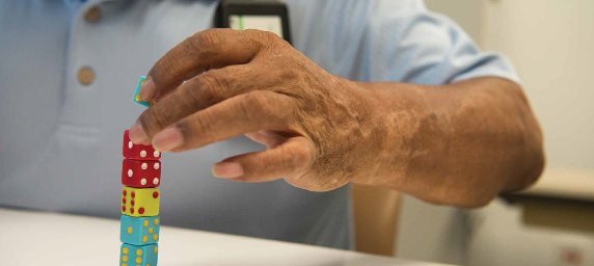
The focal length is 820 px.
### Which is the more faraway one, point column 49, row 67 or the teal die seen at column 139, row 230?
point column 49, row 67

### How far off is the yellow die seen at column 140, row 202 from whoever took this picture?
408mm

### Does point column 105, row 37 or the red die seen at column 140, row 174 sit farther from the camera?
point column 105, row 37

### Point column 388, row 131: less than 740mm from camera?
yep

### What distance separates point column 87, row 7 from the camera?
600mm

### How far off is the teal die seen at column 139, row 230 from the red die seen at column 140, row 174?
28mm

